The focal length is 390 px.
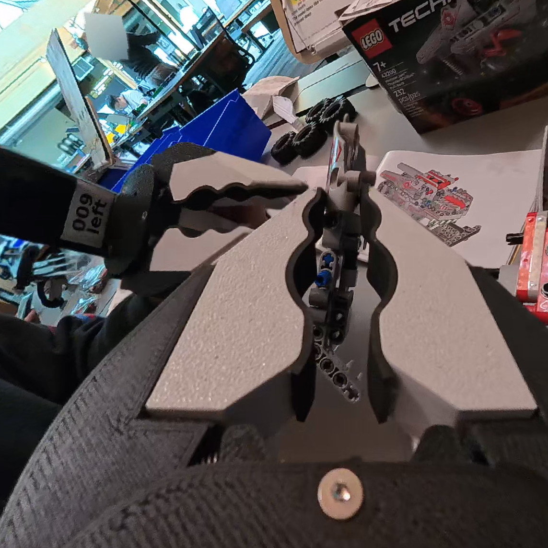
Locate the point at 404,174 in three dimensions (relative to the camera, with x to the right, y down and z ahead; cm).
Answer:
(13.0, -9.9, 35.4)

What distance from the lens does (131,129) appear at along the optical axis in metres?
4.439

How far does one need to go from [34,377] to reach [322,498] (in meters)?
0.407

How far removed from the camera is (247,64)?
3.821 metres

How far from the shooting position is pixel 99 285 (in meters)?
1.020

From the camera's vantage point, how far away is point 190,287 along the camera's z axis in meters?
0.093

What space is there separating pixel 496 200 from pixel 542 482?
26.8 centimetres

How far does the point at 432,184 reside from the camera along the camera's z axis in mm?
328

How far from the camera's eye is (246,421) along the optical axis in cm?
7.1

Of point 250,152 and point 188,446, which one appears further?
point 250,152

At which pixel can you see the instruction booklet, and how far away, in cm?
[454, 178], 31.5 cm

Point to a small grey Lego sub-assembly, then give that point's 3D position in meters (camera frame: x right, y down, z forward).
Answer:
(342, 243), at (0.030, -0.014, 0.158)

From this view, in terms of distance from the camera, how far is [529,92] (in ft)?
0.933

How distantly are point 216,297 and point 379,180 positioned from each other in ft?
1.061

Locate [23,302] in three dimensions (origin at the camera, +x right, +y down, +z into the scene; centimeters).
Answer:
(-84.6, 7.9, 155.8)

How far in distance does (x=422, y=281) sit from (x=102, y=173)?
1713 mm

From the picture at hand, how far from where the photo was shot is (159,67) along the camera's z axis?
4205mm
